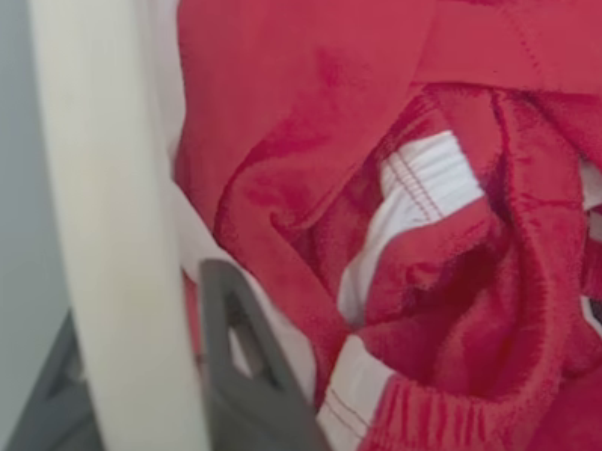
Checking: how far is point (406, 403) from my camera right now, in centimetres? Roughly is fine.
Estimated at 18 centimetres.
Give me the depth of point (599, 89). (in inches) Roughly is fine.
Looks like 8 inches.
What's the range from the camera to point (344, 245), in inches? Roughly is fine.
The depth is 8 inches.
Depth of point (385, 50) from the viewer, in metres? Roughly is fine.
It's 0.19 metres away.
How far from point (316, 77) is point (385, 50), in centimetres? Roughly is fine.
The distance is about 2 centimetres.
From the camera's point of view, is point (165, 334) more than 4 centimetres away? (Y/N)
Y
